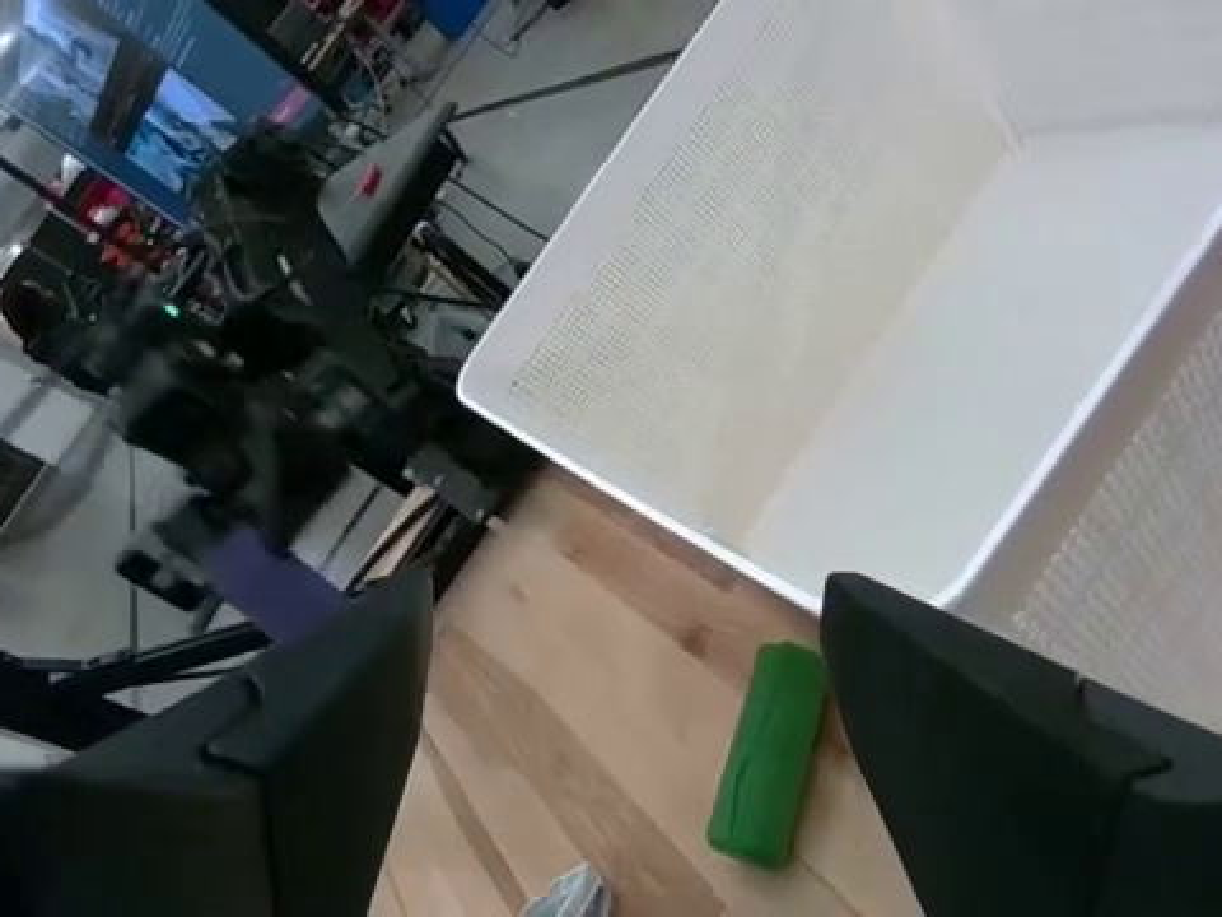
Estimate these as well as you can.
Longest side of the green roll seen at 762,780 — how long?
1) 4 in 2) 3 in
1)
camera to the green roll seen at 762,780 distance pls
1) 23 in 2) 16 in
2)
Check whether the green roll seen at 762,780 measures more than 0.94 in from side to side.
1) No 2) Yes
2)
